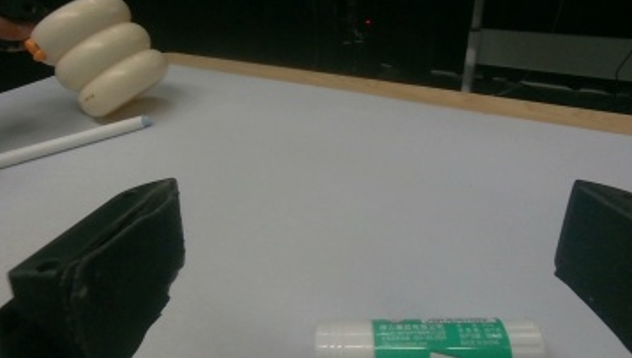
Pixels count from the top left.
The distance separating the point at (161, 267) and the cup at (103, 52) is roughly 0.372 metres.
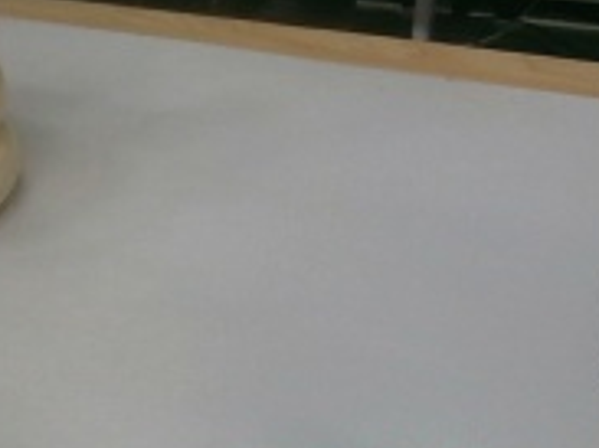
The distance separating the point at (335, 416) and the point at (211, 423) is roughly 0.037 metres.
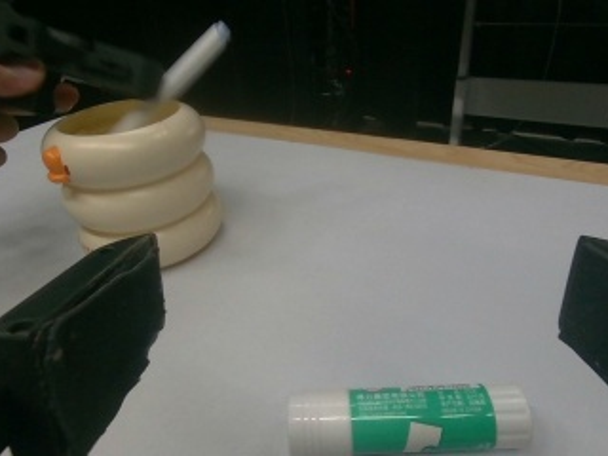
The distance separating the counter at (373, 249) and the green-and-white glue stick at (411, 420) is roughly 0.147 metres.
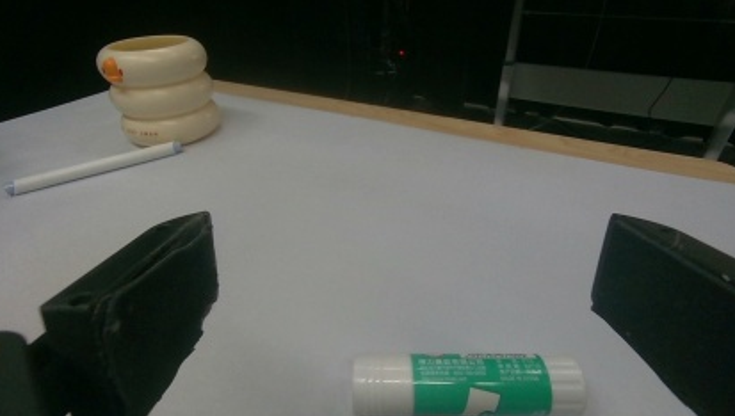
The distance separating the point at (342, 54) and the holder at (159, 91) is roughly 1.334 metres.
